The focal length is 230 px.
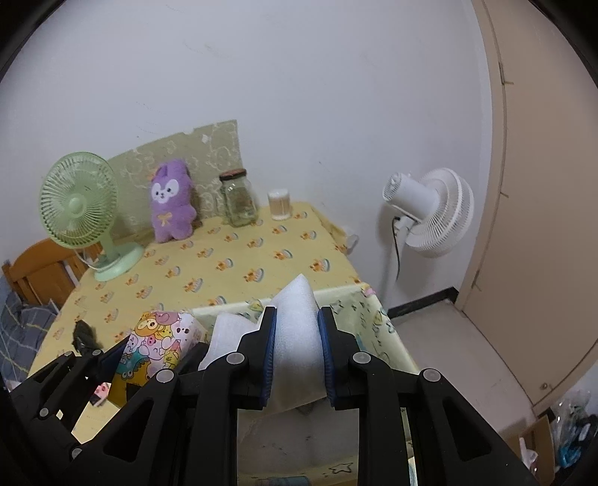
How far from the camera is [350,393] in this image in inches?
2.57

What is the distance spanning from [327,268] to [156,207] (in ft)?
1.554

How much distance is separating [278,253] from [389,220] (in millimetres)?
535

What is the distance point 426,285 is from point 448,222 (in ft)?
2.145

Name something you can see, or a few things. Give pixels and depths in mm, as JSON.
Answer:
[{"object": "pale yellow fabric bin", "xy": [378, 329], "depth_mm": 172}, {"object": "white fan", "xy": [430, 213], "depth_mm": 580}, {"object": "white foam sheet", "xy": [297, 325], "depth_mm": 106}]

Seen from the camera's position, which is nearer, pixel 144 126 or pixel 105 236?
pixel 105 236

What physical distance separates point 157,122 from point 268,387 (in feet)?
2.328

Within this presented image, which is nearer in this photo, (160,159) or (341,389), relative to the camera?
(341,389)

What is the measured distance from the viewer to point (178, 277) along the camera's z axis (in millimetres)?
419

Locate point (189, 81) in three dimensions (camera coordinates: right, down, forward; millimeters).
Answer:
(-298, -483, 448)

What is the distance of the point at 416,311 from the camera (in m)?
1.169

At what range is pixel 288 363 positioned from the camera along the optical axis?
0.098 meters

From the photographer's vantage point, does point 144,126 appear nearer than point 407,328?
Yes

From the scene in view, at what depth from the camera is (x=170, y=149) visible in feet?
1.765

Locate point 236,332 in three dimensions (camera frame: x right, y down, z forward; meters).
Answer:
(-0.037, 0.047, 0.133)

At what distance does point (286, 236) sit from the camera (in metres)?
0.509

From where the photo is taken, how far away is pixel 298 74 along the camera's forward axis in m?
0.502

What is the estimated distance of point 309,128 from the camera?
23.46 inches
